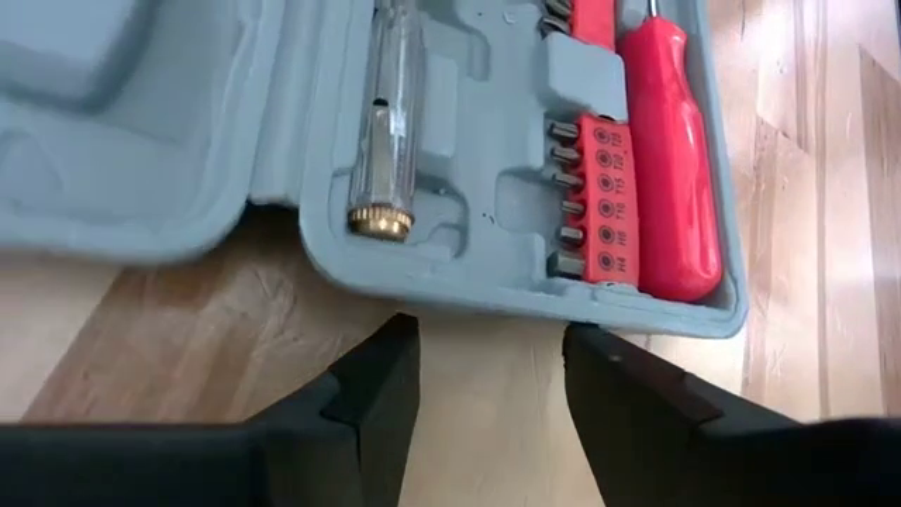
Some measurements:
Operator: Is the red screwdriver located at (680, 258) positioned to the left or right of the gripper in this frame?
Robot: Right
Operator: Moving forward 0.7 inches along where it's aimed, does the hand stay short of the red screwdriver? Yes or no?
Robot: No
